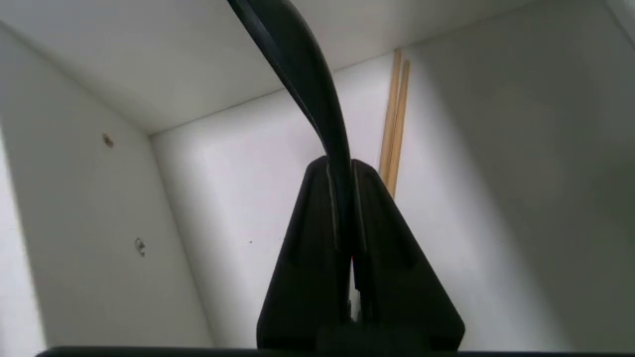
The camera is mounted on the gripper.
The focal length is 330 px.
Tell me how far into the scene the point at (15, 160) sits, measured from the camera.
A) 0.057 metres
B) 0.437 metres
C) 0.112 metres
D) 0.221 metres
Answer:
C
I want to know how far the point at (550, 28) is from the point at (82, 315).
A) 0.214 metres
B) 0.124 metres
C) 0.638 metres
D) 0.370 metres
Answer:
D
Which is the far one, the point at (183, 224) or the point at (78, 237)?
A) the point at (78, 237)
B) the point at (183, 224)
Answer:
B
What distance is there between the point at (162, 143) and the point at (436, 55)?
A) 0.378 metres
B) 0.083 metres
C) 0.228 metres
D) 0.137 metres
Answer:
C
